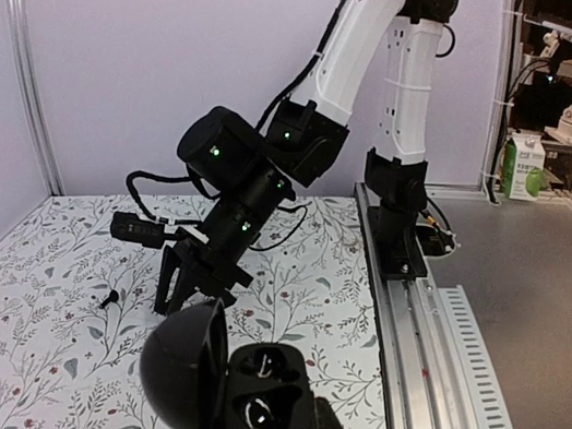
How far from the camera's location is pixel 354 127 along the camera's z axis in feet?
2.379

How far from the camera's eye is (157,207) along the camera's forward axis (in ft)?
2.318

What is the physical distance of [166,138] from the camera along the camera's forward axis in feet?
2.485

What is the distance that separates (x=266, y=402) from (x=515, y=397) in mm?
380

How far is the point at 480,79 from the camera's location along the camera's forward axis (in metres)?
0.638

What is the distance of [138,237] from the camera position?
33.0cm

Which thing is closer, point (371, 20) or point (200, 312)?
point (200, 312)

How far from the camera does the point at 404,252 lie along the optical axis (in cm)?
53.6

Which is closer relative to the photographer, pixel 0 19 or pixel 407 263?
pixel 407 263

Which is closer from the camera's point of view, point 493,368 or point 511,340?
point 493,368

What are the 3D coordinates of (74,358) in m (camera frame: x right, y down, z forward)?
(-0.254, 0.174, 0.376)

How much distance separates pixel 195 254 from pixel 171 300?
0.180 feet

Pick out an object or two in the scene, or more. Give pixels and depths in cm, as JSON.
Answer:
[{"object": "black charging case", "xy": [267, 403], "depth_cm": 8.0}, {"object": "metal rail", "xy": [417, 329], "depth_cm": 42.4}]

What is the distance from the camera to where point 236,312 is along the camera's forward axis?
45.7cm

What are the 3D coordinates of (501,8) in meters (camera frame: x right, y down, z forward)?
(0.418, -0.396, 0.561)

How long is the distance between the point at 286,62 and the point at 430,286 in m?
0.470

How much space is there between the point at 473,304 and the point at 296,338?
9.63 inches

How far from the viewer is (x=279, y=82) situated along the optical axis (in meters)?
0.685
